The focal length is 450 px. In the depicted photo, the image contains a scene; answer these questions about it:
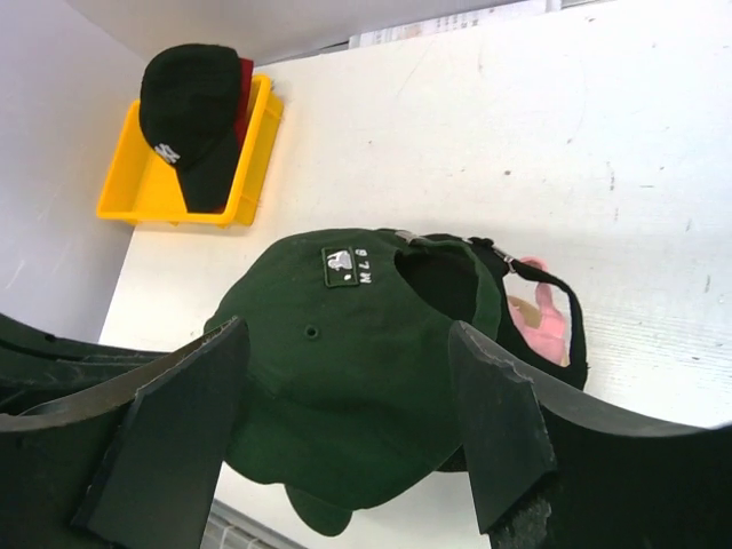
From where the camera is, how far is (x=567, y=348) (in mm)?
290

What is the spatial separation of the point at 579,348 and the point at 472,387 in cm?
20.7

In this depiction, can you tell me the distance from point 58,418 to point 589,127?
551mm

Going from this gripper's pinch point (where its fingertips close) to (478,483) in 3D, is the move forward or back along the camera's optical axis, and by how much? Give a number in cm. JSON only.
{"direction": "back", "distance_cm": 3.6}

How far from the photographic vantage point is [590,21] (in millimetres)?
523

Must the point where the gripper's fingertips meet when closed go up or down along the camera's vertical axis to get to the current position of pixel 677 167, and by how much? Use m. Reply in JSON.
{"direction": "up", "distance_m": 0.130}

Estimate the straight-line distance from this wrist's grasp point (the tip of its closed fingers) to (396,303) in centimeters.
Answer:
6.8

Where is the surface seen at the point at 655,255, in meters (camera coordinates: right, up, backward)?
(0.281, 0.025, -0.430)

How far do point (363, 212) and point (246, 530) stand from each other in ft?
1.47

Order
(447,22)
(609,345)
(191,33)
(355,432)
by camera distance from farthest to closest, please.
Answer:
(191,33), (447,22), (609,345), (355,432)

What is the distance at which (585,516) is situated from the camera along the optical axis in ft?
0.21

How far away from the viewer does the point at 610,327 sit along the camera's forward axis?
0.43 metres

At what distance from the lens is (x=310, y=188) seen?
67.5 centimetres

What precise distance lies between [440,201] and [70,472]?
53.2cm

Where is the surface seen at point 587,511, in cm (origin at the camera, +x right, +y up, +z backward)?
(3.1, -3.2, -6.2)

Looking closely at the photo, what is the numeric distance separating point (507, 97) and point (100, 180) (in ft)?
2.48

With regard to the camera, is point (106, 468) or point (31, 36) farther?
point (31, 36)

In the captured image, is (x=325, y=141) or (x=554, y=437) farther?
(x=325, y=141)

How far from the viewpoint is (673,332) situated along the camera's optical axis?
40.8 cm

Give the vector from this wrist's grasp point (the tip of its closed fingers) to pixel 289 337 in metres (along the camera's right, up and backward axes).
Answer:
(-0.029, -0.010, -0.059)

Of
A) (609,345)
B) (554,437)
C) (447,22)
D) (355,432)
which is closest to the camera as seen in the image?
(554,437)

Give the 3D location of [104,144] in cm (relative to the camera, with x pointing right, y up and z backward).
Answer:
(-50.5, 26.4, -85.7)

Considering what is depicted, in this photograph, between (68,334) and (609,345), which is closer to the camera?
(609,345)

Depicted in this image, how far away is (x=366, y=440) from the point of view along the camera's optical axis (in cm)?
21.8

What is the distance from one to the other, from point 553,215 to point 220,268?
50.5cm

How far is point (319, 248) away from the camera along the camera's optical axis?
22.8 cm

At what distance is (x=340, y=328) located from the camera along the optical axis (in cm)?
20.7
